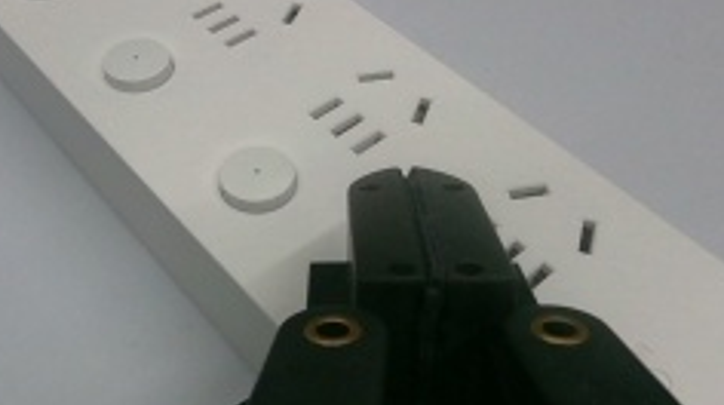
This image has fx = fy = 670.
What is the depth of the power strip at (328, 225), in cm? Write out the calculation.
Real size ~ 7.5 cm
Edges: (240, 352), (440, 65)
Apparent size = sqrt((440 - 240)**2 + (352 - 65)**2) = 350 px
Depth = focal length * real size / apparent size = 670 * 7.5 / 350 = 14.4 cm
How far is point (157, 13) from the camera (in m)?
0.152
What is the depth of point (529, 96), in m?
0.188
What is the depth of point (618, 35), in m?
0.205
